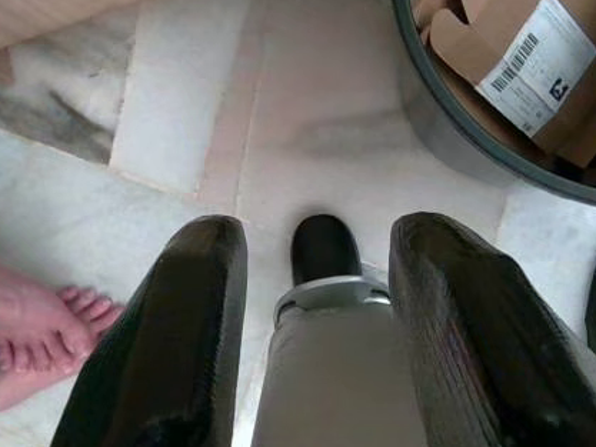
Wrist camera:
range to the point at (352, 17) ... 62 cm
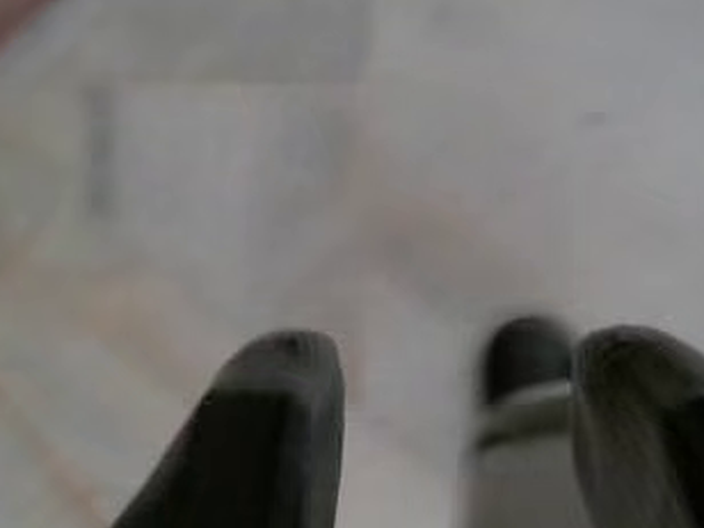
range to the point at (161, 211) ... 68 cm
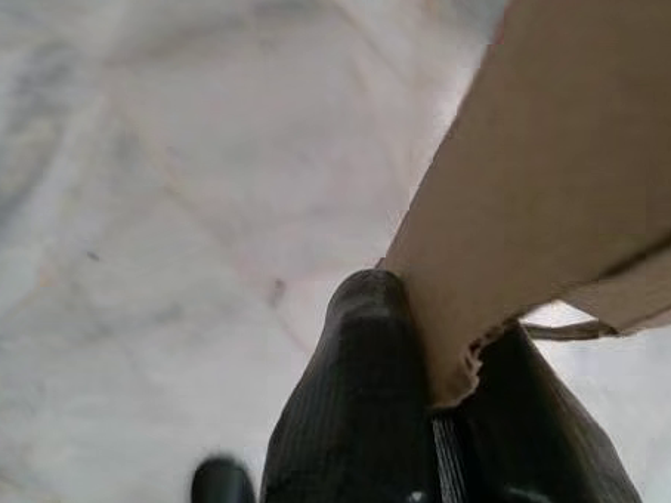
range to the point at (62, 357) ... 65 cm
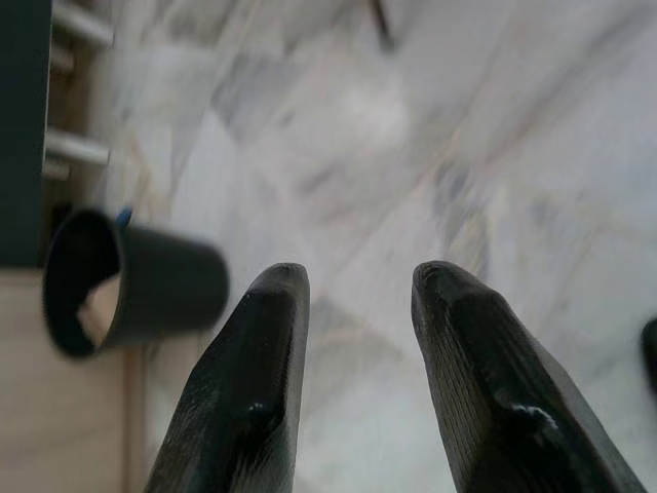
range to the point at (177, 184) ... 107 cm
